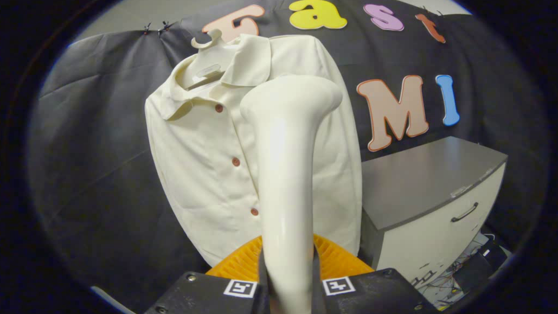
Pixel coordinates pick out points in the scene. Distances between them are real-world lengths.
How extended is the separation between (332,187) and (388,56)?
661 mm

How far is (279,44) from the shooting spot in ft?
0.835

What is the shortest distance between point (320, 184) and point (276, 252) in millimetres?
198

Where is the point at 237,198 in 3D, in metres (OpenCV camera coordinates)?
(-0.074, 0.083, 0.299)

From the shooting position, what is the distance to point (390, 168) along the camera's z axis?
0.449 meters

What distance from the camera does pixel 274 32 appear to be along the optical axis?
1.667ft

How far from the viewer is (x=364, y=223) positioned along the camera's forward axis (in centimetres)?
31.7

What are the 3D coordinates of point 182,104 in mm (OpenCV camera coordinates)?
(-168, -105, 263)

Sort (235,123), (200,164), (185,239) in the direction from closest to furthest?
(235,123) → (200,164) → (185,239)

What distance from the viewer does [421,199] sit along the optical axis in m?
0.270

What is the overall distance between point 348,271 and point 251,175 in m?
0.233

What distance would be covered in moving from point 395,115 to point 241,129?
1.962 feet

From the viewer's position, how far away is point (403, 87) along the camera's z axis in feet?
1.718

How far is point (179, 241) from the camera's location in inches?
18.02

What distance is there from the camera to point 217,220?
0.315 meters

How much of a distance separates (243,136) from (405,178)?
402 mm

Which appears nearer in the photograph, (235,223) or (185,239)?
(235,223)

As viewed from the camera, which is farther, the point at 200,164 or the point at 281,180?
the point at 200,164

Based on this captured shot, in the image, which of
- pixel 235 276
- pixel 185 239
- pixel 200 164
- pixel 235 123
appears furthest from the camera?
pixel 185 239

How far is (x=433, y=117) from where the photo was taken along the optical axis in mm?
540

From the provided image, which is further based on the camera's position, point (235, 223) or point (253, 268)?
point (235, 223)

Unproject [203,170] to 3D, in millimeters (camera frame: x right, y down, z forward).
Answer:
(-136, 27, 299)

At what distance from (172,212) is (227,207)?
319mm
